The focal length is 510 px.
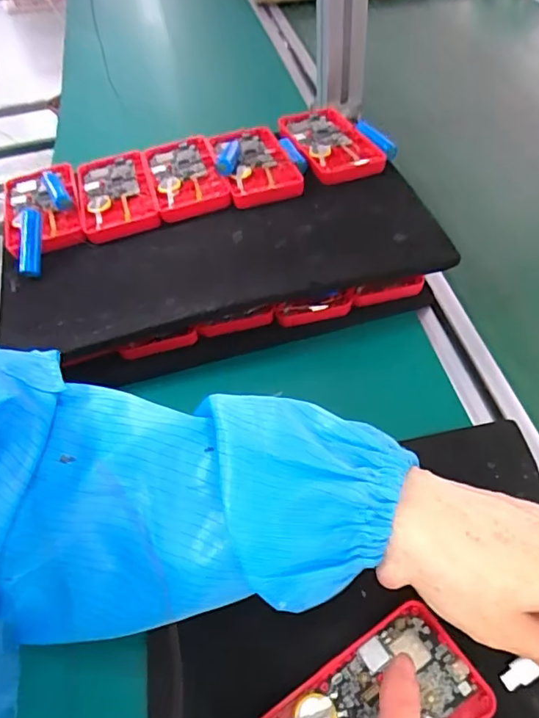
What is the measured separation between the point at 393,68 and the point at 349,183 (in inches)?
31.96

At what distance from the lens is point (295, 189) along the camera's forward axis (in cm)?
43.8

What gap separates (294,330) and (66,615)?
9.71 inches

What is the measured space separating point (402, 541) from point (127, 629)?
15.2 cm

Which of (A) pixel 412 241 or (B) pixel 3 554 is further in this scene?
(A) pixel 412 241

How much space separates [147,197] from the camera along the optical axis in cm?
44.9

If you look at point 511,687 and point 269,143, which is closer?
point 511,687

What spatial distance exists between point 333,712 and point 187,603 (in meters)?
0.088

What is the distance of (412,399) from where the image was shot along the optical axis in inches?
15.34

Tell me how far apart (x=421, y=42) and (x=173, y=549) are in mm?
1069

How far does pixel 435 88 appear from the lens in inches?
44.14

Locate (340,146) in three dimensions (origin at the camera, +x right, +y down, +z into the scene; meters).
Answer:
(0.066, -0.191, 0.472)

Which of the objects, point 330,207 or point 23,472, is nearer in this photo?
point 23,472

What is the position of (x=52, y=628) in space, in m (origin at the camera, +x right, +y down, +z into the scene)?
(-0.115, 0.144, 0.269)

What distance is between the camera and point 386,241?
0.397 metres

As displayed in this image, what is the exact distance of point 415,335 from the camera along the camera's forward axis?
393 millimetres

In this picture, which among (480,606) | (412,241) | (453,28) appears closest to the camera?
(480,606)

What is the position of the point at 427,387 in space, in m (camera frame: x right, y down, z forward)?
(0.122, 0.023, 0.384)

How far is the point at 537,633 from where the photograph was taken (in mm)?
215

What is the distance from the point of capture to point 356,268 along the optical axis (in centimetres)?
36.7

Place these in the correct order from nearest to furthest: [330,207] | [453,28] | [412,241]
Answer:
[412,241] → [330,207] → [453,28]

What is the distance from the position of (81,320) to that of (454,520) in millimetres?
286

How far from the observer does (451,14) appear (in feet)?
2.959
